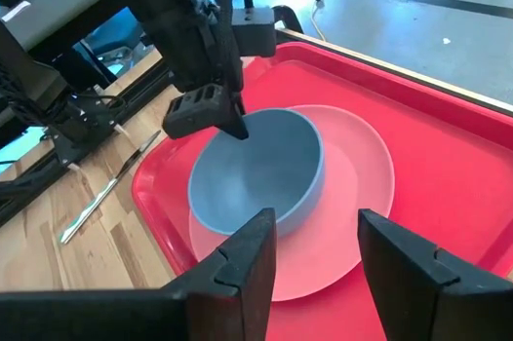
Q: Is the bowl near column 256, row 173 located at the right of the gripper, in this picture?
A: no
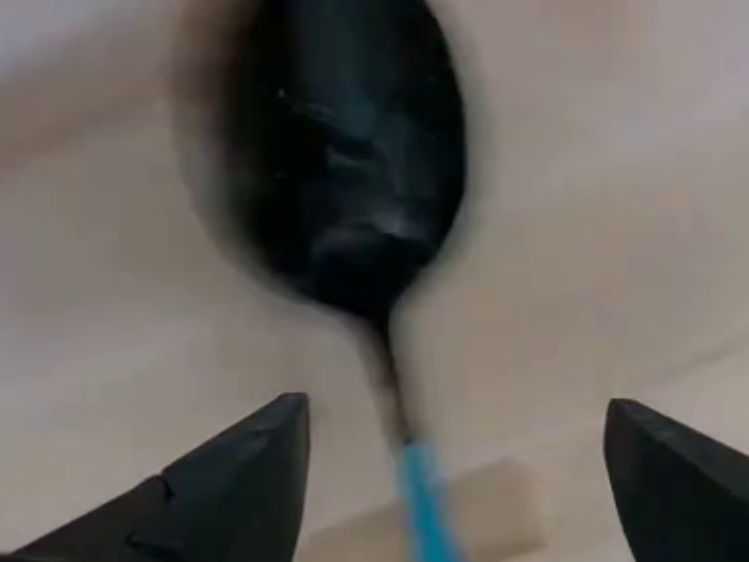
Q: Is the spoon located at the right of the gripper, in this picture?
A: no
